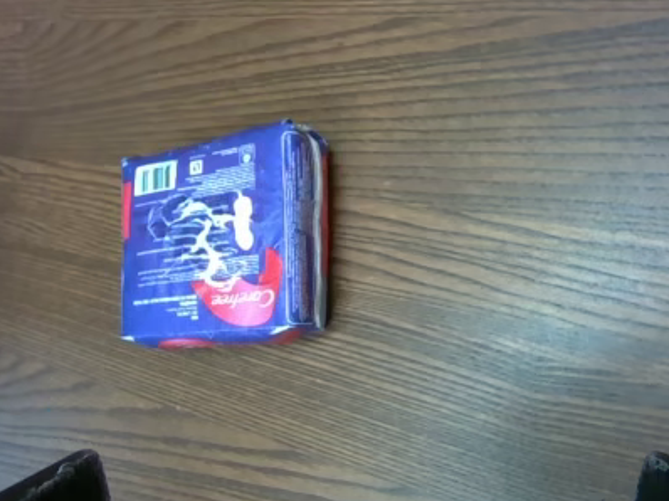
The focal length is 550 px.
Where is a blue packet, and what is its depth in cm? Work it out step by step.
Location: (226, 197)
Endpoints: (224, 138), (224, 343)
Size in pixels = 343 − 138 = 205 px
Actual size ≈ 11.8 cm
Depth = focal length × actual size / size in pixels = 550 × 11.8 / 205 = 31.7 cm
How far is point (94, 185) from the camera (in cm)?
43.2
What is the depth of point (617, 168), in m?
0.291
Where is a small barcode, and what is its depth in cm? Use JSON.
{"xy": [155, 175], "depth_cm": 33.1}
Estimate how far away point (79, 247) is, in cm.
43.1
